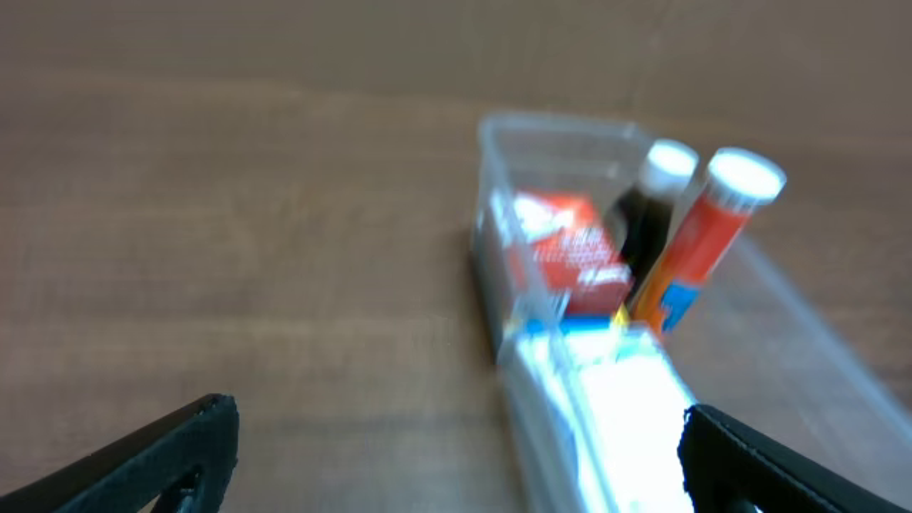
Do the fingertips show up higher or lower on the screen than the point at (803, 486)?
The fingertips are higher in the photo.
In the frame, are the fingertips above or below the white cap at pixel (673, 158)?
The fingertips appear below the white cap at pixel (673, 158) in the frame.
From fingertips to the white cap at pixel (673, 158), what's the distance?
Around 24.9cm to the white cap at pixel (673, 158).
